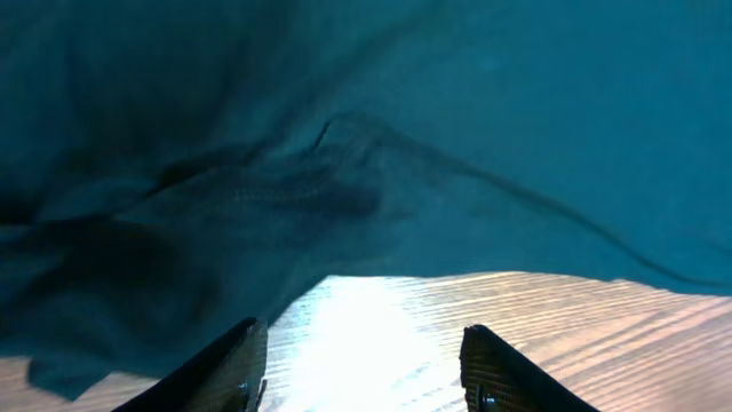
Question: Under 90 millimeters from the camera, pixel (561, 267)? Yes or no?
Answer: no

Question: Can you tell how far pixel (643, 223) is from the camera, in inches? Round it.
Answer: 9 inches

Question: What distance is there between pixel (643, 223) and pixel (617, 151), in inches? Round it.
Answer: 2 inches

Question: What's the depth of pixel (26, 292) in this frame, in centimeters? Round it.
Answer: 14 centimeters

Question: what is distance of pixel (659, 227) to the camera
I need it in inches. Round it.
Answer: 9 inches

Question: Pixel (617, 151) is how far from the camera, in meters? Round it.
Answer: 0.20 meters

